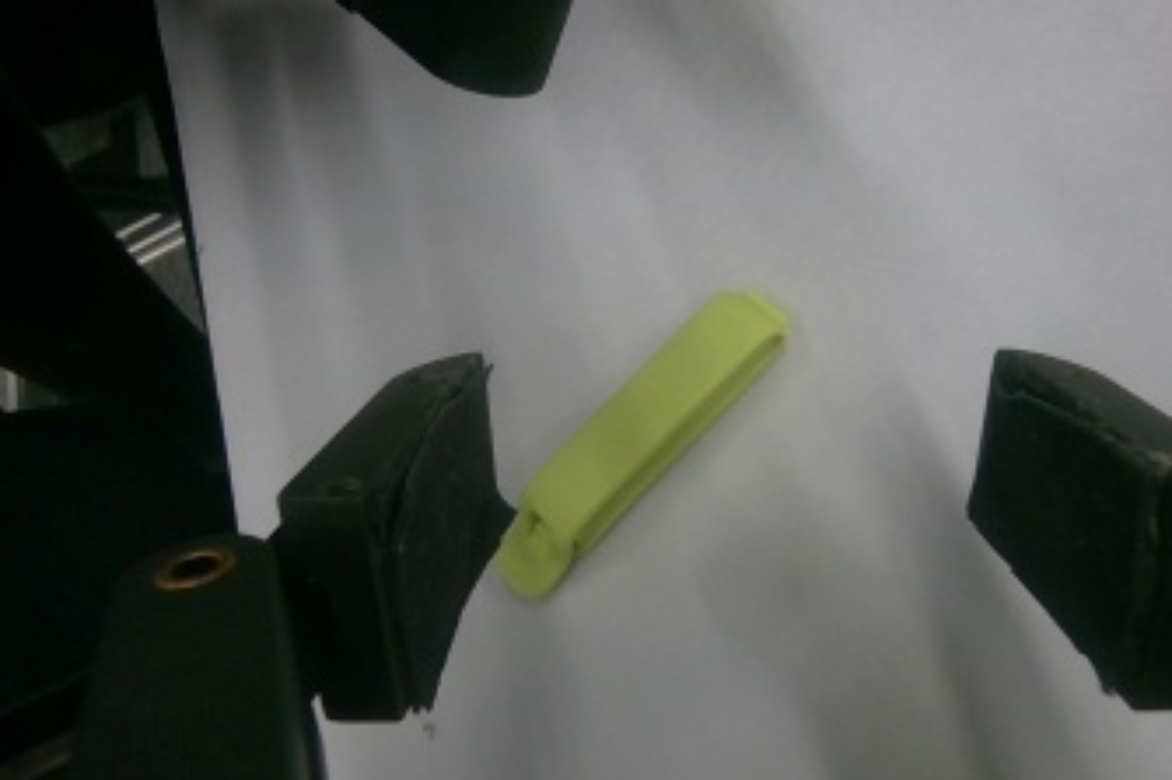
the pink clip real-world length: no pink clip in this image
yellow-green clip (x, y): (641, 438)
